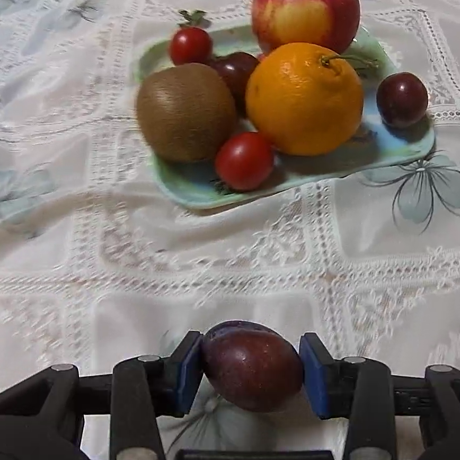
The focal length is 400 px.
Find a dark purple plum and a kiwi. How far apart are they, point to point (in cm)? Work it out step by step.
Dark purple plum: at (251, 364), depth ≈ 12.6 cm
Kiwi: at (185, 111), depth ≈ 20.4 cm
Gap across the image ≈ 11.9 cm
Depth gap = 20.4 - 12.6 = 7.8 cm
Total distance = sqrt(gap across the image^2 + depth gap^2) = sqrt(11.9^2 + 7.8^2) = 14.2 cm
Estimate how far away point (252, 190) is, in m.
0.223
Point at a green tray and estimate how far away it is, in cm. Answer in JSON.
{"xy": [304, 174], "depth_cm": 23.2}
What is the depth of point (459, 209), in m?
0.222
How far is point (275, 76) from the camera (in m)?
0.197
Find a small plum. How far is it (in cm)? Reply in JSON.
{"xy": [401, 99], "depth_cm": 23.3}
